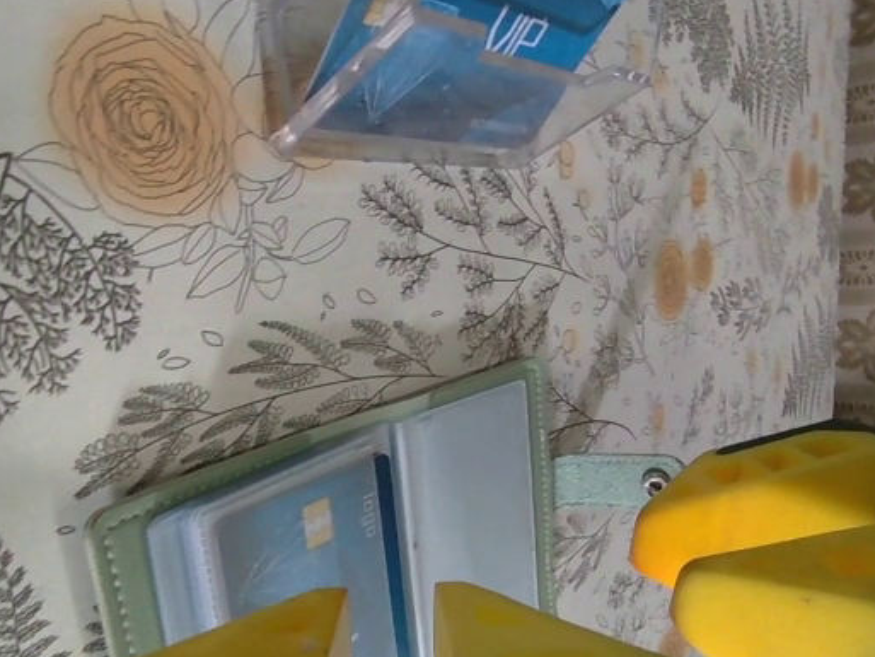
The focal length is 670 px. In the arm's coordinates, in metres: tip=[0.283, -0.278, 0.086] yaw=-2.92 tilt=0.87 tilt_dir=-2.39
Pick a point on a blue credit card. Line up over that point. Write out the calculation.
Blue credit card: pixel (299, 553)
Going straight down, the gripper lands at: (187, 537)
Error right in the picture ≈ 0.029 m
Error up in the picture ≈ -0.010 m
Picture right, in the arm's axes = (cos(yaw), sin(yaw)) = (cos(-2.92), sin(-2.92)) = (-0.976, -0.220)
Picture up, in the arm's axes = (-sin(yaw), cos(yaw)) = (0.220, -0.976)
Move = error right × picture right + error up × picture up = 0.029 × (-0.976, -0.220) + (-0.010) × (0.220, -0.976) = (-0.031, 0.003) m
Target = tip + move = (0.283, -0.278) + (-0.031, 0.003) = (0.252, -0.275) m
Distance to move = √((-0.031)² + 0.003²) = 0.031 m
Lined up before the move (within 0.02 m)? 0.031 ≥ 0.02, so no
